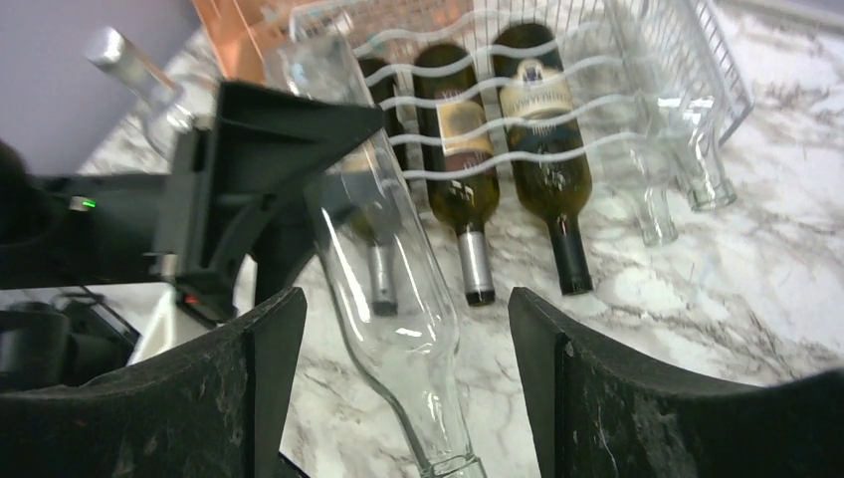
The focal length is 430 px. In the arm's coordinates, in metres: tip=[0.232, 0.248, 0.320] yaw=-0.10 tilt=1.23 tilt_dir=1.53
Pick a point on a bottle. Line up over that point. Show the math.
Bottle: at (464, 198)
Going straight down, the gripper lands at: (434, 326)
Gap right in the picture ≈ 0.007 m
Gap up in the picture ≈ 0.150 m
Picture right, in the arm's axes = (cos(yaw), sin(yaw)) = (cos(-0.10), sin(-0.10)) = (0.995, -0.100)
Picture up, in the arm's axes = (-sin(yaw), cos(yaw)) = (0.100, 0.995)
Move = gap right * picture right + gap up * picture up = 0.007 * (0.995, -0.100) + 0.150 * (0.100, 0.995) = (0.022, 0.149) m
New position = tip + move = (0.232, 0.248) + (0.022, 0.149) = (0.254, 0.397) m
Length of the move = sqrt(0.022^2 + 0.149^2) = 0.151 m
Lined up before the move (within 0.02 m)? 0.151 >= 0.02, so no
